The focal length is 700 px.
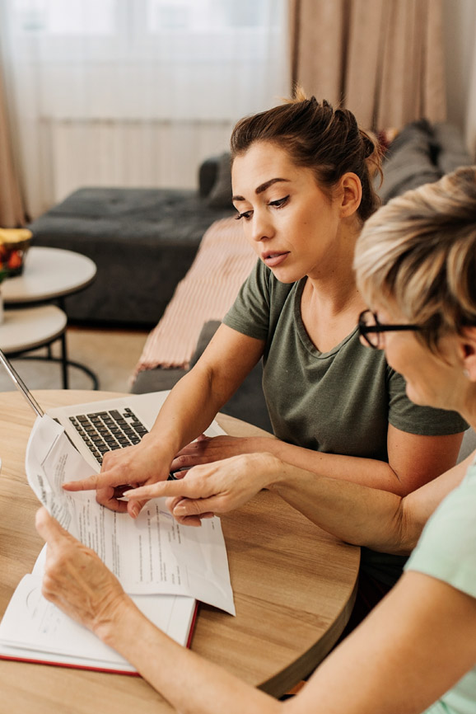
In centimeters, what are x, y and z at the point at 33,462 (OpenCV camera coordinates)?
(-25, 13, 85)

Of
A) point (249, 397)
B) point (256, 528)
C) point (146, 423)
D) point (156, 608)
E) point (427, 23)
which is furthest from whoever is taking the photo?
point (427, 23)

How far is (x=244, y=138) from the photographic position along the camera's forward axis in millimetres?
1189

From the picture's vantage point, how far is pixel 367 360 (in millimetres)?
1149

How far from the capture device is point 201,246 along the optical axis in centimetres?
333

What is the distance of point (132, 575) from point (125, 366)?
2307 millimetres

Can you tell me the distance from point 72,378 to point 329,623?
2323 mm

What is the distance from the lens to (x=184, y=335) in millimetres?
2359

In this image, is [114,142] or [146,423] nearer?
[146,423]

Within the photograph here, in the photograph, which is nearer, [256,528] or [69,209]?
[256,528]

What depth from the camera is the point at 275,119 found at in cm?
117

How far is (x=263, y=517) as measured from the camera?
3.48 ft

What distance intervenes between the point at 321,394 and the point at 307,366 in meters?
0.06

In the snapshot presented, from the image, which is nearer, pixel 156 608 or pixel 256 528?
pixel 156 608

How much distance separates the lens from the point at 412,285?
71cm

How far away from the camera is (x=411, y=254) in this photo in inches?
27.7

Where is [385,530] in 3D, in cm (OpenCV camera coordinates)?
(21, 25, 102)

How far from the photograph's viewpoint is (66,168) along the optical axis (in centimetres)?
508

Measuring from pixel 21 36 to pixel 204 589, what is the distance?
478 cm

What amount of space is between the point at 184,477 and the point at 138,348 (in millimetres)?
2392

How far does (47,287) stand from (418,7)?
3.07 metres

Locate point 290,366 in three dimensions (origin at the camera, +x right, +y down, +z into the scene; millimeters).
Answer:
(95, 17, 1280)

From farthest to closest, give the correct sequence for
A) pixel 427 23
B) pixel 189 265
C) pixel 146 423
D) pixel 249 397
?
pixel 427 23
pixel 189 265
pixel 249 397
pixel 146 423
